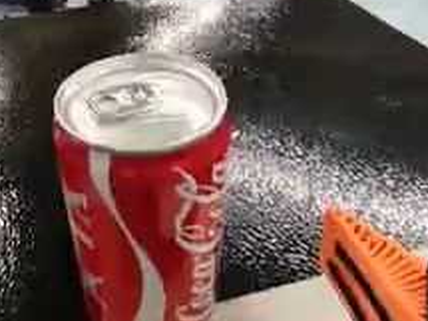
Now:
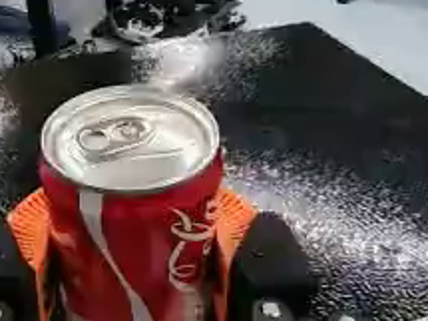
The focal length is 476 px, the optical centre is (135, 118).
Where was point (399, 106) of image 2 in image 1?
[398, 58]
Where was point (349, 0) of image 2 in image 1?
out of view
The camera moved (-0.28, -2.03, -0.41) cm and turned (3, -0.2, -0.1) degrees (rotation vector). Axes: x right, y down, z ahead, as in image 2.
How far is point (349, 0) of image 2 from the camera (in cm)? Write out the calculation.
Match in image 1: out of view, so can't triangulate
Depth ≈ 287.7 cm
